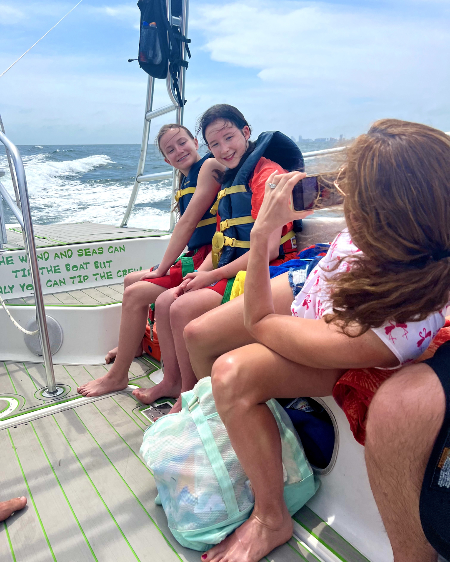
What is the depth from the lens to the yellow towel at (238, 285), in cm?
150.6
